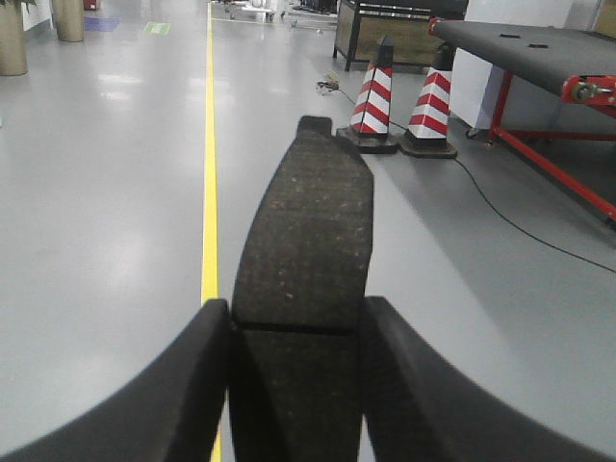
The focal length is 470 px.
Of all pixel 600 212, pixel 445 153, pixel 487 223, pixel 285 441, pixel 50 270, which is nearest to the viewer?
pixel 285 441

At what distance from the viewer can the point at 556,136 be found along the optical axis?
11.055 ft

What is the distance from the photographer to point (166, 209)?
6.964 ft

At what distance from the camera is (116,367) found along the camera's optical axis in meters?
1.34

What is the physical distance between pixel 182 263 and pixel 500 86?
246.7 cm

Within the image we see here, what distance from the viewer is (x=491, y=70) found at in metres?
3.12

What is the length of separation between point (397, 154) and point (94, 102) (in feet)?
6.89

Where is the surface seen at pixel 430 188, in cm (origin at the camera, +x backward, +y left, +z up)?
(-264.5, -74.9, 12.3)

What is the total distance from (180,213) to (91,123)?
1253 millimetres

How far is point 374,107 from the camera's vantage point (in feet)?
9.70

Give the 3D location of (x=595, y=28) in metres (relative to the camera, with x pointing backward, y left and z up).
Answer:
(-2.892, -1.818, 1.107)

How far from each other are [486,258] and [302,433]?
2134mm

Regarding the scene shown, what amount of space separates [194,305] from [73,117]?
1986mm

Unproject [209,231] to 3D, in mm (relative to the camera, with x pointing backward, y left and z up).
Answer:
(-2003, 366, -90)

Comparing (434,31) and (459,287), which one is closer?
(459,287)

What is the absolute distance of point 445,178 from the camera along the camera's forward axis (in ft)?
9.13

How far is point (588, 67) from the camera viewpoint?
1.85 metres

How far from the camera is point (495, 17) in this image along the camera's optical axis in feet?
10.08

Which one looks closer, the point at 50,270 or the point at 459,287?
the point at 50,270

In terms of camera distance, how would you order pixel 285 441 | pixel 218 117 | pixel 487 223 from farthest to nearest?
pixel 218 117, pixel 487 223, pixel 285 441

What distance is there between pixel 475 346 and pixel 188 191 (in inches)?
56.56

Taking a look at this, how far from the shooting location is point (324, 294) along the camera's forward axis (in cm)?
11.9

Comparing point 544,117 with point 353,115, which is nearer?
point 353,115
